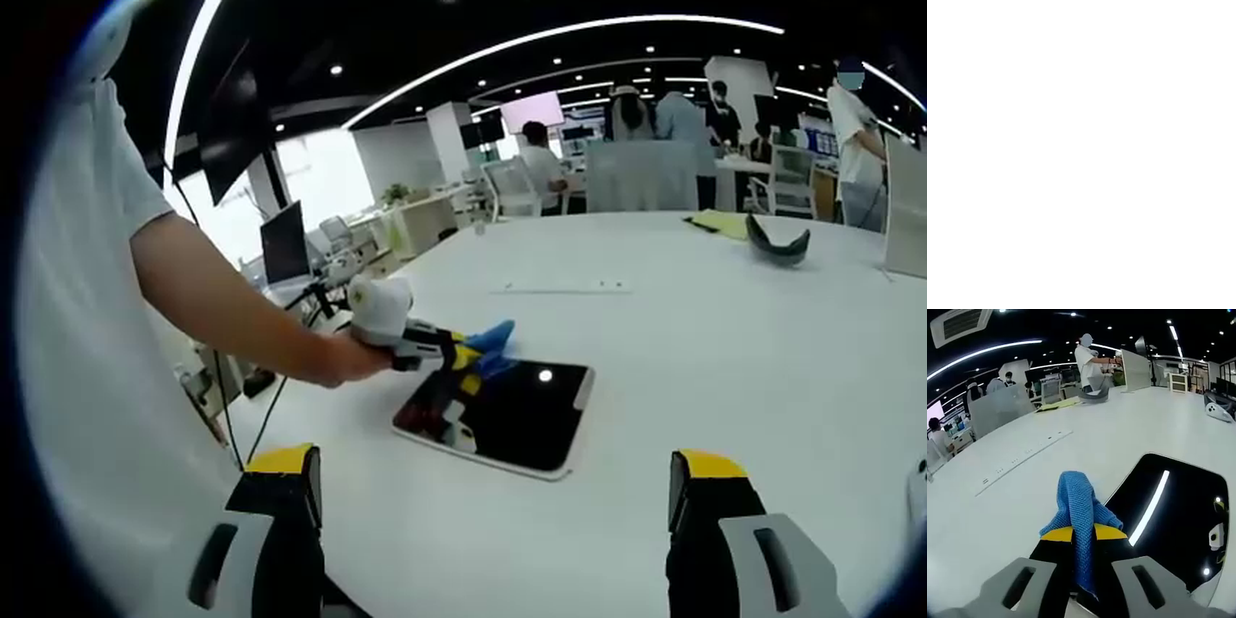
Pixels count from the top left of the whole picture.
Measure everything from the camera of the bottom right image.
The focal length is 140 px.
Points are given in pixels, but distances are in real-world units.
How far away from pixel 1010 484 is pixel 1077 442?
16.5cm

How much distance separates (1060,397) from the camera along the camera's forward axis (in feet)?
8.539

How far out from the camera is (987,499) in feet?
0.640

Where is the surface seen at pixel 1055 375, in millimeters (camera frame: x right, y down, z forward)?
(-1045, -3608, 4618)

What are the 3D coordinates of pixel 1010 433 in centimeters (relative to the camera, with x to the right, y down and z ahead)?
(-29.7, -12.8, 51.0)

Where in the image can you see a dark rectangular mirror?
[1181, 521]

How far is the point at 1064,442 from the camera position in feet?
1.016

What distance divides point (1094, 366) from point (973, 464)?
5.001ft

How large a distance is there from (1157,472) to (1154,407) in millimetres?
426

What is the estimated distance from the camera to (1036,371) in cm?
315.1

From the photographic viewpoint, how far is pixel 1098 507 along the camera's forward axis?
0.127 meters

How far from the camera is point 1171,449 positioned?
21.8cm

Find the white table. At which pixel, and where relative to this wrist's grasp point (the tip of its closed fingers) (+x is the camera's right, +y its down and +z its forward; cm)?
(994, 501), offset (-14.2, 1.0, 6.4)

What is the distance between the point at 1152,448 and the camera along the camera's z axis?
23.1 cm

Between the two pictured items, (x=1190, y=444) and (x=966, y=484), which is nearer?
(x=1190, y=444)

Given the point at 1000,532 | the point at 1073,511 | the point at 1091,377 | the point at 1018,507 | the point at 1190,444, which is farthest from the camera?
the point at 1091,377

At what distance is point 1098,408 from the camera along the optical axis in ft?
1.787

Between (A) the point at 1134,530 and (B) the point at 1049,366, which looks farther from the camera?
(B) the point at 1049,366

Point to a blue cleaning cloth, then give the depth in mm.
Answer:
[1077, 509], 111 mm

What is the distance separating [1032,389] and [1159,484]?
452.1cm
